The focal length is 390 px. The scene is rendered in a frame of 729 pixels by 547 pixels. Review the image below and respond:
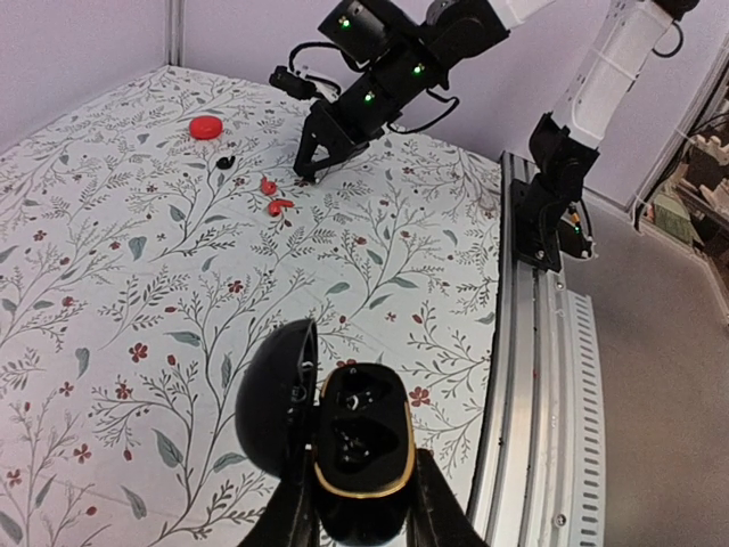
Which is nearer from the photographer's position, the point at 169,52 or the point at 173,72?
the point at 173,72

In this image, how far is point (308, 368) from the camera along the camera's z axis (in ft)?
0.31

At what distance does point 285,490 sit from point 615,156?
29.74 inches

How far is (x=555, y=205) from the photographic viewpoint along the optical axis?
0.46 metres

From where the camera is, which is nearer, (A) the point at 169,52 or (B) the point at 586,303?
(B) the point at 586,303

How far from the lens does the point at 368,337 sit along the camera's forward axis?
32.8cm

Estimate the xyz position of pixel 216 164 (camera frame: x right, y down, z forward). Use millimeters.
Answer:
(-179, -129, 450)

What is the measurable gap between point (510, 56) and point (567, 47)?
0.10m

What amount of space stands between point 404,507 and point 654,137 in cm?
75.7

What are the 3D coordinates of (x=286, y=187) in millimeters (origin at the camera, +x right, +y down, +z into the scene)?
(-89, -96, 450)

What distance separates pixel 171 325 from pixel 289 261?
0.13 m

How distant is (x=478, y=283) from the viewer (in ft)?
1.33

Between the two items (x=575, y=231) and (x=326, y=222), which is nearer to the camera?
(x=326, y=222)

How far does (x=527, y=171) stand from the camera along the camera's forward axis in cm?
63.6

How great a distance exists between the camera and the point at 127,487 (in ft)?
0.65

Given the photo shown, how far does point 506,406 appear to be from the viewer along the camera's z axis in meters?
0.31

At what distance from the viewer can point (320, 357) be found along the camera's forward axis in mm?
305

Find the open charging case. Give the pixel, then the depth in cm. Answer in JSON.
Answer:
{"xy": [362, 442], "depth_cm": 8.4}
